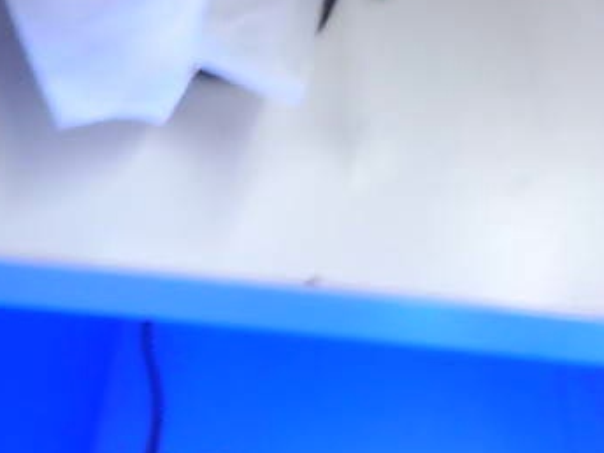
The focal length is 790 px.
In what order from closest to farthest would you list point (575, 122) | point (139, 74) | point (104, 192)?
point (139, 74), point (104, 192), point (575, 122)

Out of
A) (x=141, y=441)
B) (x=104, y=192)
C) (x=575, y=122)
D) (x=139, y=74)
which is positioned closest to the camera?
(x=139, y=74)

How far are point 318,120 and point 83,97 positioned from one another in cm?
7.7

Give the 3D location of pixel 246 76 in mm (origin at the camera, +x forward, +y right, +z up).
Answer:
(193, -14, 37)

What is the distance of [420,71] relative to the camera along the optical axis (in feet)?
0.807

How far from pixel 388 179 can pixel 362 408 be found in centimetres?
75.5

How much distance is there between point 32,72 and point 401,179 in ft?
0.369

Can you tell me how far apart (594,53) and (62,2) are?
167mm

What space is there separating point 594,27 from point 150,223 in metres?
0.162

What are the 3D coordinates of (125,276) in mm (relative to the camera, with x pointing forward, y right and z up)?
(197, -44, -12)

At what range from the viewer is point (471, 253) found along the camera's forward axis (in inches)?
8.26

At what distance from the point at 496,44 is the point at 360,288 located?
104 millimetres

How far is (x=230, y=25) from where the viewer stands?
0.199 meters

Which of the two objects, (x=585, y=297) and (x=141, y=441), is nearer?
(x=585, y=297)

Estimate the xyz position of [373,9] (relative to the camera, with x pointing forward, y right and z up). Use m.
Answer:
(0.260, 0.024, 0.072)

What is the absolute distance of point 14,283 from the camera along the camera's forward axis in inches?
7.61

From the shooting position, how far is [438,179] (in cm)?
22.2

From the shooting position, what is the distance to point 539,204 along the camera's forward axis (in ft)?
0.724

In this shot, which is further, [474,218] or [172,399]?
[172,399]

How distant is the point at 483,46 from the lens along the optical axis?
0.836 feet

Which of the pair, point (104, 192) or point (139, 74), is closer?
point (139, 74)

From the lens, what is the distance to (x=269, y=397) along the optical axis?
937mm

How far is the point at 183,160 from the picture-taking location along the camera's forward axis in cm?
21.9
